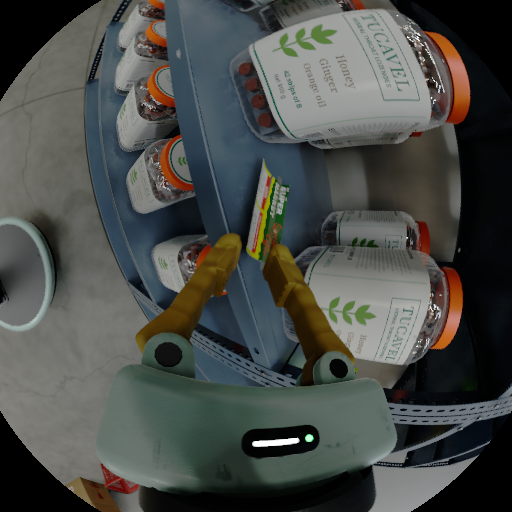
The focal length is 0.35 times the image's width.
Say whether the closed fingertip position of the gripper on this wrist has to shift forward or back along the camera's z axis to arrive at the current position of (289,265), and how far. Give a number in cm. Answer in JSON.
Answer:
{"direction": "back", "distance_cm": 1.9}

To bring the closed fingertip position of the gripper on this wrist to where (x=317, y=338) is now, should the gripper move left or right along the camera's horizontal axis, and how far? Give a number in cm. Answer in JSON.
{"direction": "right", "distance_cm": 3.1}

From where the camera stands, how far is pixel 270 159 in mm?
200

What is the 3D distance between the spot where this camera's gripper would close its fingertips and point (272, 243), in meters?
0.074

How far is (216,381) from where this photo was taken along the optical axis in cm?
68.1

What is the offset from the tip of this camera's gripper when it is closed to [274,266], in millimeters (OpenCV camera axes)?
(15, 7, -13)

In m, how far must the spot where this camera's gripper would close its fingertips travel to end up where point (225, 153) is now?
0.095

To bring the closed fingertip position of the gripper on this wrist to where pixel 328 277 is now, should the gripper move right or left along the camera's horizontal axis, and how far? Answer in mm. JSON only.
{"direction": "right", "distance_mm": 83}

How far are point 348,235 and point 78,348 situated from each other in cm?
120.6

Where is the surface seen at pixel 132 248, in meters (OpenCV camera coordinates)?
(-0.338, -0.021, 0.414)

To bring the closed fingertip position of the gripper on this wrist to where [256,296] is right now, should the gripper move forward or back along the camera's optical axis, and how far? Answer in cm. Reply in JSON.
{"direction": "forward", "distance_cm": 5.7}

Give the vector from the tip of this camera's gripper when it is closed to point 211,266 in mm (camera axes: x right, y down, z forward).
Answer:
(-21, 6, -41)

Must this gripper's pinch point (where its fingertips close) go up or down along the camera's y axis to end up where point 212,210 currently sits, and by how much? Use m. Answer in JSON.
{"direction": "up", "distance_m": 0.040}

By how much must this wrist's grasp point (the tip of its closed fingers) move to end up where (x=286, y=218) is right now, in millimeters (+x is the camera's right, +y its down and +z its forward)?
(44, -51, 102)

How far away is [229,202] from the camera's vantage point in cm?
15.2

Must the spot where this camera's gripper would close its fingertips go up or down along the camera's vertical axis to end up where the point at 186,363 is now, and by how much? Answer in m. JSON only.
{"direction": "down", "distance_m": 0.034}

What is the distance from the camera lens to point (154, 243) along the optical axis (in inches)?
18.45

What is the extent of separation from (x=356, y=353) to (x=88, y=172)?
1130 mm

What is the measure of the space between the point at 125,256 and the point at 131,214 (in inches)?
16.92

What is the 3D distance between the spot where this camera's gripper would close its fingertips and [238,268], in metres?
0.037
